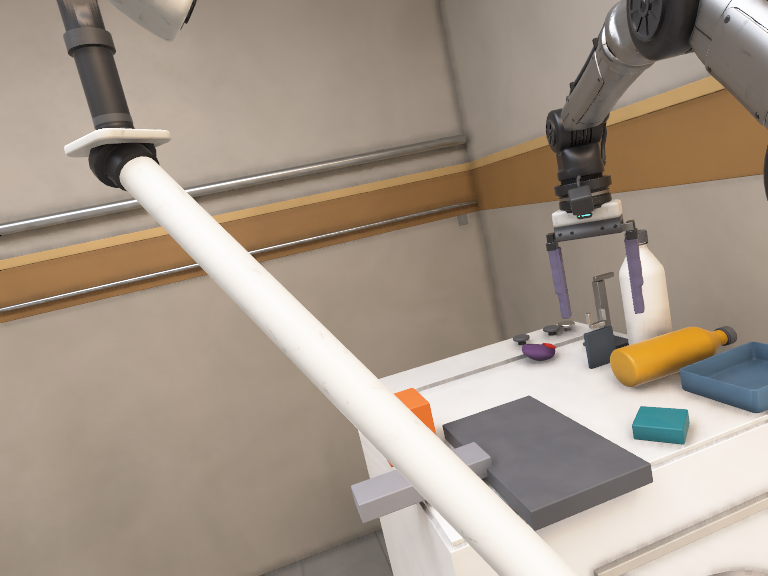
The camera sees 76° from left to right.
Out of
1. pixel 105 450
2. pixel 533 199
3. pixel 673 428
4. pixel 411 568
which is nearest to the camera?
pixel 673 428

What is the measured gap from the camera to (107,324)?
162.1 centimetres

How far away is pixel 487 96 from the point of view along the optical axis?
1.661 metres

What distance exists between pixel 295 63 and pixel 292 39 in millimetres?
80

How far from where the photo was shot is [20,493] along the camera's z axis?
160.2 cm

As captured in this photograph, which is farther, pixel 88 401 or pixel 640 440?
pixel 88 401

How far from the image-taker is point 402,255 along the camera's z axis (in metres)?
1.862

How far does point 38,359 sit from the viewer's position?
5.178 ft

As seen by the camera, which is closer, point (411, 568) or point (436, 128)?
point (411, 568)

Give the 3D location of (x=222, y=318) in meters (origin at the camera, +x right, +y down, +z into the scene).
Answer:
(-0.566, 0.107, 1.714)

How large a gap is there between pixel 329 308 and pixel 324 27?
3.268 ft

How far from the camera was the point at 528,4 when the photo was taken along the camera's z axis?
52.76 inches

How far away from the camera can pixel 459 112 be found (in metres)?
1.879

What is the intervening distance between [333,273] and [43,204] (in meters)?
0.952

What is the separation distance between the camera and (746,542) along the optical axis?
25.96 inches

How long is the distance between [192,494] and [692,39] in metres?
1.902

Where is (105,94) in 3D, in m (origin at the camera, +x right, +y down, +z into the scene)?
(-0.216, -0.150, 0.380)

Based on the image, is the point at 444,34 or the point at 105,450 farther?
the point at 444,34

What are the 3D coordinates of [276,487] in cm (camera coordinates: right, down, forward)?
(-40.0, 74.3, 182.1)

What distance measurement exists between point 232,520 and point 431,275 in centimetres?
116.9

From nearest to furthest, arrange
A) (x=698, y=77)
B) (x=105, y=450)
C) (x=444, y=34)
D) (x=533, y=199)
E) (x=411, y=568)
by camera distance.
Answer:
(x=411, y=568) → (x=698, y=77) → (x=533, y=199) → (x=105, y=450) → (x=444, y=34)

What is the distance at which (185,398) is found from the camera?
5.600 feet

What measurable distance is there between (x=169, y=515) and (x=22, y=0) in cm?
173.0
